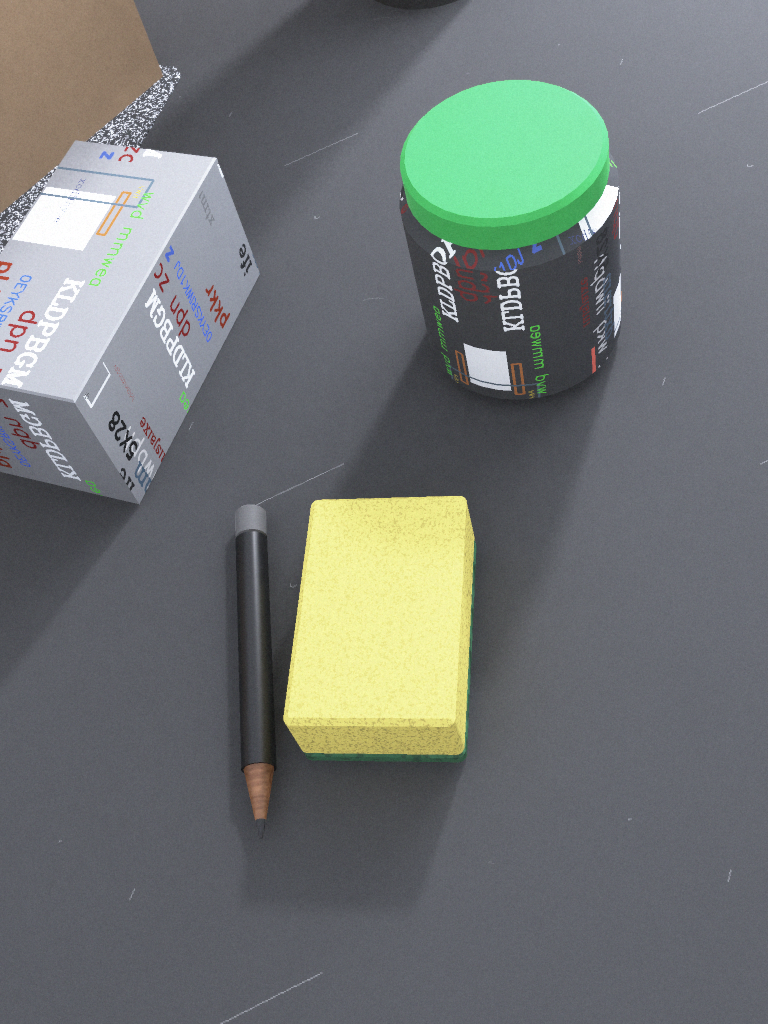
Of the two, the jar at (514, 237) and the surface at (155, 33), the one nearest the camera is the jar at (514, 237).
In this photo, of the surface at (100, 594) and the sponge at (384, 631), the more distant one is the surface at (100, 594).
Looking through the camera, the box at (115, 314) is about 45.9 cm away.
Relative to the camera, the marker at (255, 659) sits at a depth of 43.6 cm.
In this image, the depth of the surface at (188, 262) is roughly 49.3 cm.
